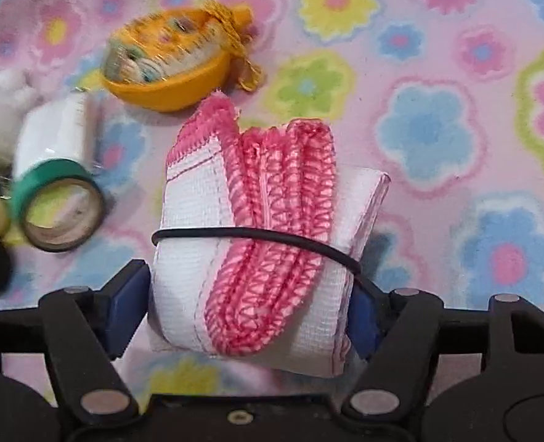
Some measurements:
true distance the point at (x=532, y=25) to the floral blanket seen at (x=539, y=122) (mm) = 66
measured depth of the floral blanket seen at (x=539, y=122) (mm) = 182
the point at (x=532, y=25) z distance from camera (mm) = 204
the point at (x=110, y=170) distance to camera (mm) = 255
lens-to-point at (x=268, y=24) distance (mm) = 273
